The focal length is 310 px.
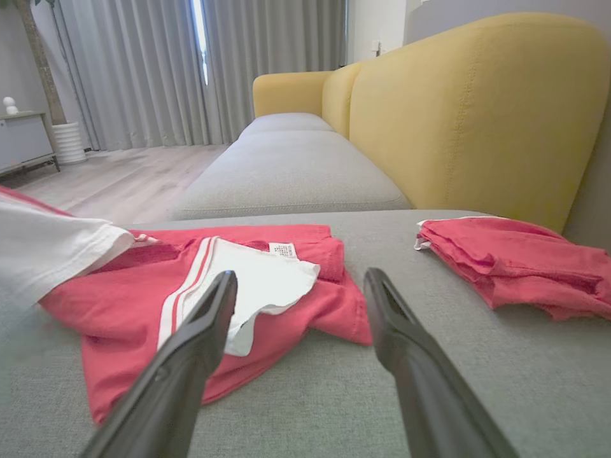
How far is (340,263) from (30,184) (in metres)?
2.913

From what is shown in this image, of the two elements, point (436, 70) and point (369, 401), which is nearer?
point (369, 401)

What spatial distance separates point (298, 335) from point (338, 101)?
183.4 cm

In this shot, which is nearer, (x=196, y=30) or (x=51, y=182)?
(x=51, y=182)

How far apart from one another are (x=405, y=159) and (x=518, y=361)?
2.112ft

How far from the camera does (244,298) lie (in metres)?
0.241

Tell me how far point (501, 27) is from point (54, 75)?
392.0cm

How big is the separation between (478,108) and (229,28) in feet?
11.215

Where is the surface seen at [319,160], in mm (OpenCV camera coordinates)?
(40, -194, 914)

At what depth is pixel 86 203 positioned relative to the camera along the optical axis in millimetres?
1812

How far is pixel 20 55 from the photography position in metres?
2.662

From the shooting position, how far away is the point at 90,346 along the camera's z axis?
0.224 metres

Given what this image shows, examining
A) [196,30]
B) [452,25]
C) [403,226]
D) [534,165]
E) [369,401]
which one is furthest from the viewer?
[196,30]

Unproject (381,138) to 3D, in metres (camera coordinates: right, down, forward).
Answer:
(0.242, -0.288, 1.033)

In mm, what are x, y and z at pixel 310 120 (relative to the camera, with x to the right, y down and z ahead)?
(30, -713, 2132)

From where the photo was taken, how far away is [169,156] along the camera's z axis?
3056 millimetres

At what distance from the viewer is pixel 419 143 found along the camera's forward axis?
2.366 ft

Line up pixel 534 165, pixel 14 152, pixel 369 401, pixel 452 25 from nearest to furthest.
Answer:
pixel 369 401 < pixel 534 165 < pixel 452 25 < pixel 14 152

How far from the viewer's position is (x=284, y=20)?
3265 mm

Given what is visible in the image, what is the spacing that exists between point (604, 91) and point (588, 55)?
7.5 cm

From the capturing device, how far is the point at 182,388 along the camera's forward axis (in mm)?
66

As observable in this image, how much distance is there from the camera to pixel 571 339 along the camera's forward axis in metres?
0.244

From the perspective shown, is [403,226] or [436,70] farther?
[436,70]
